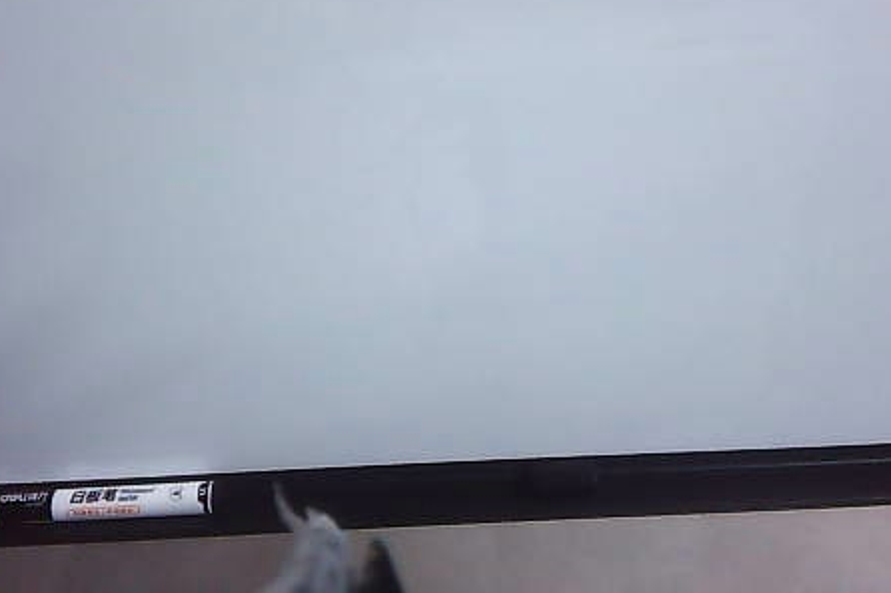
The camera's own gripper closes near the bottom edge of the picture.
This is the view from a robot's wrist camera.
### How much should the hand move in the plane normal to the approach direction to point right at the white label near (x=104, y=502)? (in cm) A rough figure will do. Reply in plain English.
Aligning the claw with the white label near (x=104, y=502) in the gripper frame takes 16 centimeters left and 26 centimeters down.

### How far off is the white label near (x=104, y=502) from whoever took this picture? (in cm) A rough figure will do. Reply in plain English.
From the lens, the white label near (x=104, y=502) is about 44 centimeters away.

